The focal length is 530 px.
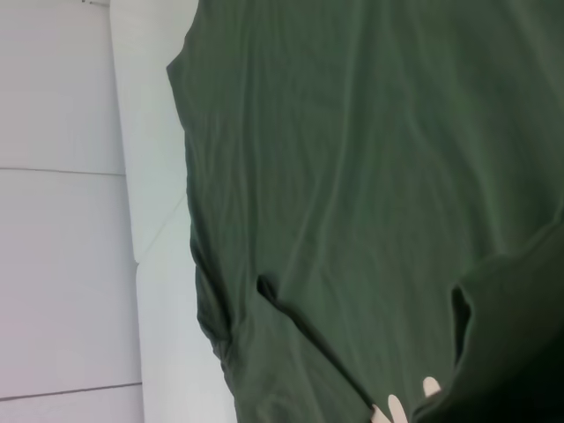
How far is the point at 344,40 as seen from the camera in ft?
1.230

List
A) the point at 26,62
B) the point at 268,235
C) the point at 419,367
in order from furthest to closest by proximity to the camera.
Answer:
the point at 26,62 → the point at 268,235 → the point at 419,367

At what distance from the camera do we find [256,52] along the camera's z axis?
502 millimetres

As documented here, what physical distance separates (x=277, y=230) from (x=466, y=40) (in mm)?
234

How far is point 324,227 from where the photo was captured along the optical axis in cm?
39.3

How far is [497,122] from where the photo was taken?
25.4 centimetres

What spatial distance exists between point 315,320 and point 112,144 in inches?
29.88

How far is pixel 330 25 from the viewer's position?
15.38 inches

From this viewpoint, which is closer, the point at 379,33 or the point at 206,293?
the point at 379,33

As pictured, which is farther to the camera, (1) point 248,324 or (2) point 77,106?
(2) point 77,106

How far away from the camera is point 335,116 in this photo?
15.11 inches

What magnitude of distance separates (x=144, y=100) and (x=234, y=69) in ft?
1.269

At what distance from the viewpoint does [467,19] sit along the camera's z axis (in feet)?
0.902

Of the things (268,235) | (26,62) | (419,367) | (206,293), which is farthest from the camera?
(26,62)

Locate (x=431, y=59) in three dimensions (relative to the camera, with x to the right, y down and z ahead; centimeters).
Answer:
(8.0, -8.5, 29.7)

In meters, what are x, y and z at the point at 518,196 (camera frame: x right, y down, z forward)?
(0.102, -0.007, 0.238)

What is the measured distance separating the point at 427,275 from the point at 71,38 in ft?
3.250

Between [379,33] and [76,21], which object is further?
[76,21]

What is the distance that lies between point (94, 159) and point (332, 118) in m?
0.736

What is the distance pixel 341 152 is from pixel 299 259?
0.327 ft

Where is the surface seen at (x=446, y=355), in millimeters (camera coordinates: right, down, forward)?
(85, 76, 287)

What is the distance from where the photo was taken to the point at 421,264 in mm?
304

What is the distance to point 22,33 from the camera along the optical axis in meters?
1.017
